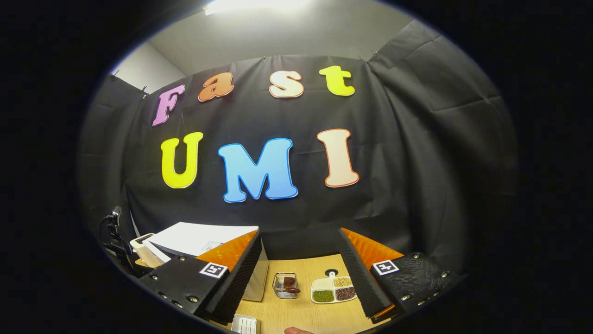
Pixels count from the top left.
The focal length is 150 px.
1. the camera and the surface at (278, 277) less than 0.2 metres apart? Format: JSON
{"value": false}
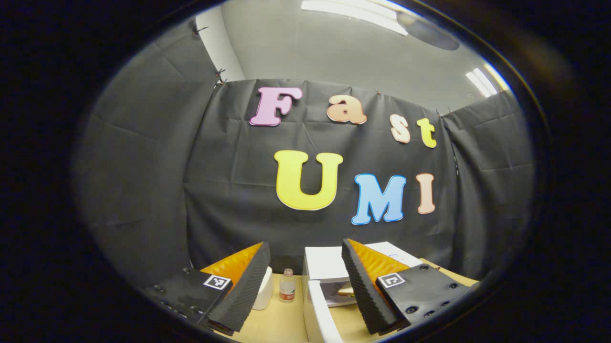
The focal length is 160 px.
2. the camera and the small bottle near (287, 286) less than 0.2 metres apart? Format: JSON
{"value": false}
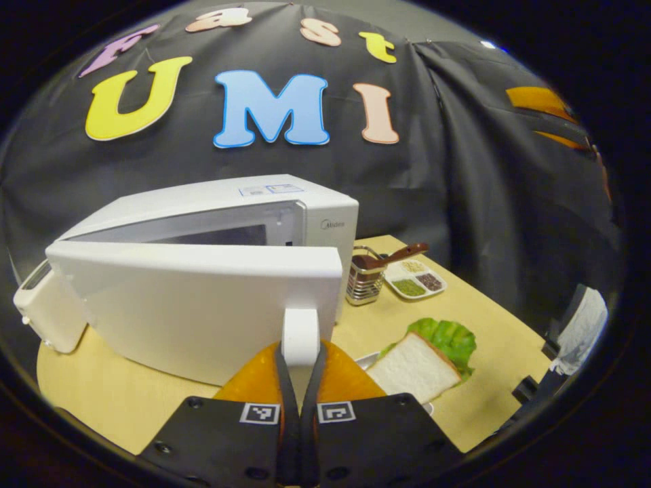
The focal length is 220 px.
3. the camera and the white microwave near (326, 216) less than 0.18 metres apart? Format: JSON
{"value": false}
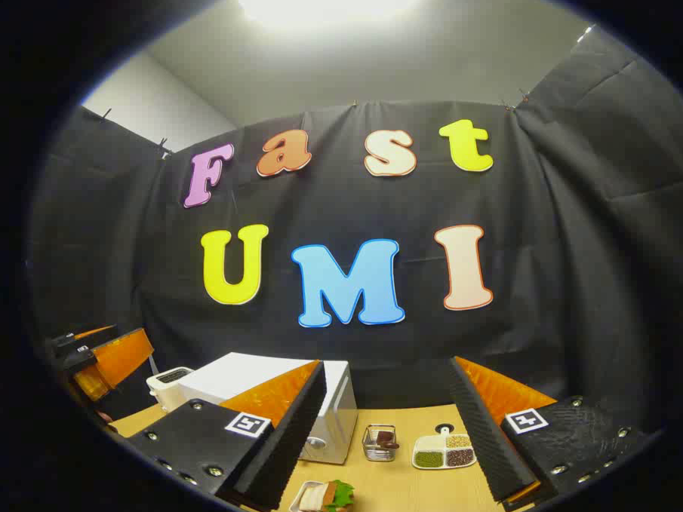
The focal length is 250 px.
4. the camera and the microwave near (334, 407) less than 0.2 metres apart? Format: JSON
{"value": false}
